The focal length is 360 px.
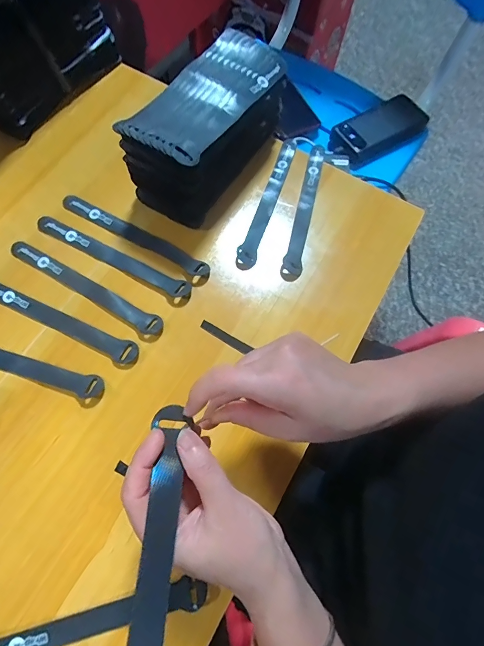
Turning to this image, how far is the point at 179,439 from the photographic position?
23.0 cm

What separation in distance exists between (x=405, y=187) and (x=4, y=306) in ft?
4.062

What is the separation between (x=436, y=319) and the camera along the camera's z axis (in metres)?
1.032

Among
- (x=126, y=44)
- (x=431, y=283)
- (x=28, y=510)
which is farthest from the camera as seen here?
(x=431, y=283)

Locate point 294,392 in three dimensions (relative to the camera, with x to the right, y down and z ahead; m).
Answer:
(0.032, 0.043, 0.222)

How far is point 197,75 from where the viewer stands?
1.379 feet

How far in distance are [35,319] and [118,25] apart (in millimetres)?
693

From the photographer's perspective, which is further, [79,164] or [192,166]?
[79,164]

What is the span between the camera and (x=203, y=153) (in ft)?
1.176

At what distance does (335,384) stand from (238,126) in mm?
315

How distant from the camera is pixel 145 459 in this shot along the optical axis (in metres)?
0.219

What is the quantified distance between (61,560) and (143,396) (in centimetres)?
15.5

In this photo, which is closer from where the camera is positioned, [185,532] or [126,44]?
[185,532]

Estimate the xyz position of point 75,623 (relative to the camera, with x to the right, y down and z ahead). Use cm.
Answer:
(-13.9, 25.1, 30.0)

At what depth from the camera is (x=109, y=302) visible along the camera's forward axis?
0.401 metres

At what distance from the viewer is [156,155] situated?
0.350m

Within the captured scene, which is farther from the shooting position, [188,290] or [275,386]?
[188,290]

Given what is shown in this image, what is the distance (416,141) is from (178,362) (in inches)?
23.58

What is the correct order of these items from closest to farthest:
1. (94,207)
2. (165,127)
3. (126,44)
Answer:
1. (165,127)
2. (94,207)
3. (126,44)

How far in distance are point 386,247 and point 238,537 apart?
0.385m

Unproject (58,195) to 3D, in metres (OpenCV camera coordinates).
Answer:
(-0.234, -0.162, 0.457)

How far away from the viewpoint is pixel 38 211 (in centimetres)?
44.8

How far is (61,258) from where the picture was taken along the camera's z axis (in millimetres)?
421
